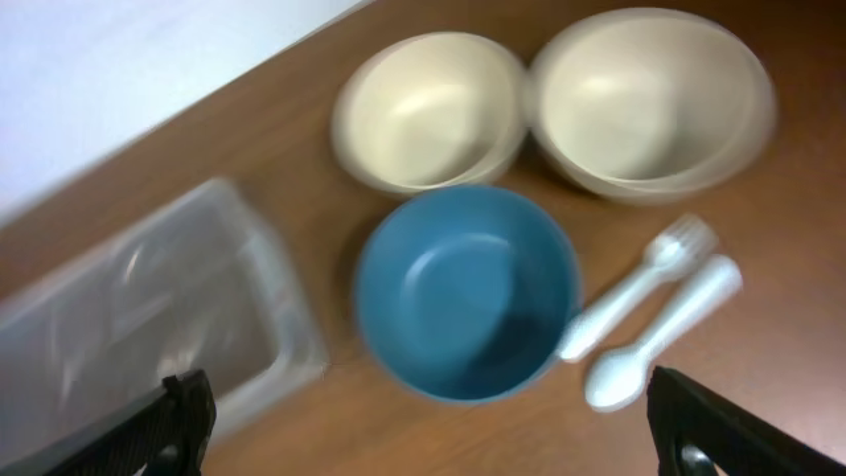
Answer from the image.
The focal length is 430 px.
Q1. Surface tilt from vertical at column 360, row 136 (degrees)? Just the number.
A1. 15

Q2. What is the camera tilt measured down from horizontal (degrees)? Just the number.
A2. 66

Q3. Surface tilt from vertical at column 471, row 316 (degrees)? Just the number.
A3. 86

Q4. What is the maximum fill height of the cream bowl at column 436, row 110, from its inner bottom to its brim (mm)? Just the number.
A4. 67

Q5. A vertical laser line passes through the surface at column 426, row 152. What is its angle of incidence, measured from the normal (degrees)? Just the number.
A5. 1

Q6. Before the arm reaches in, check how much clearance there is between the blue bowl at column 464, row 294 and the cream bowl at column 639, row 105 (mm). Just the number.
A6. 36

